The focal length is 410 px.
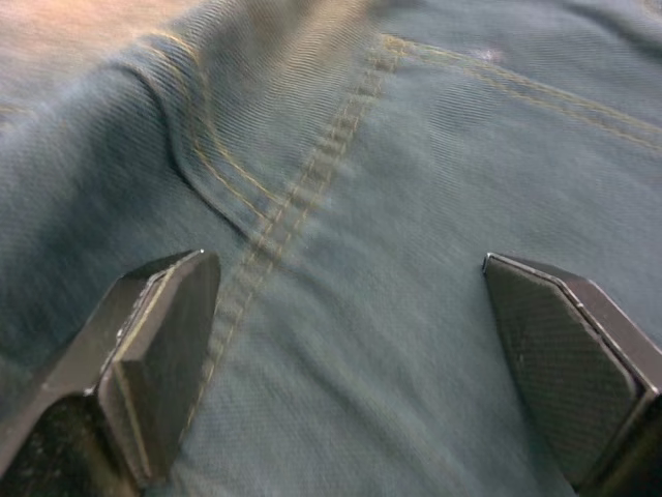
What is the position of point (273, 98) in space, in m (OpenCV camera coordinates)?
(-0.017, -0.046, 0.125)

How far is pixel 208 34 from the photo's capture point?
0.333ft

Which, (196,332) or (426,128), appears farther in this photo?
(426,128)

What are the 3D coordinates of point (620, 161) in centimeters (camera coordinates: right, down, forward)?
(8.5, -2.5, 11.7)

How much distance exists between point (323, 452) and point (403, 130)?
0.09m

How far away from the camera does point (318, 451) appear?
8.3 cm

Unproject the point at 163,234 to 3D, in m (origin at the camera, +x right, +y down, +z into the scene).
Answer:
(-0.042, -0.003, 0.103)

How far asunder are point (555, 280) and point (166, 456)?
0.08 m

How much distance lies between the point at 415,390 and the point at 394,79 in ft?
0.32

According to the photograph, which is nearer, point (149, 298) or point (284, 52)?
point (149, 298)

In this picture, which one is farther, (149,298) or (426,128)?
(426,128)

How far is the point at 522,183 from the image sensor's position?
0.375 ft

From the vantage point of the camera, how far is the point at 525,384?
0.08 metres

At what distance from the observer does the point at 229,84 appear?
0.11 metres

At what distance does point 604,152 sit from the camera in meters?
0.12

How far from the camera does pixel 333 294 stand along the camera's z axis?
100mm

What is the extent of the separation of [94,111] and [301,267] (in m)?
0.06

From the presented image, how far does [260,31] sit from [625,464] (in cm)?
13.4

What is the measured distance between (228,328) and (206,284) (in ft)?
0.04

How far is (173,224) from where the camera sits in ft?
0.34

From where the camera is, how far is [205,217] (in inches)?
4.17
